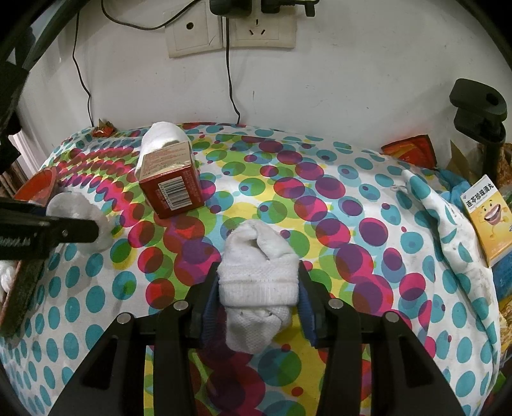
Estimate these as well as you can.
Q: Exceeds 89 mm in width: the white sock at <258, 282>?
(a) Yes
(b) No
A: b
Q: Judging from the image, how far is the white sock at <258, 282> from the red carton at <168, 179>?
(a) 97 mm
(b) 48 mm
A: a
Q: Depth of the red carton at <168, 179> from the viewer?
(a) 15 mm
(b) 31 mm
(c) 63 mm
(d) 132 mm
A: d
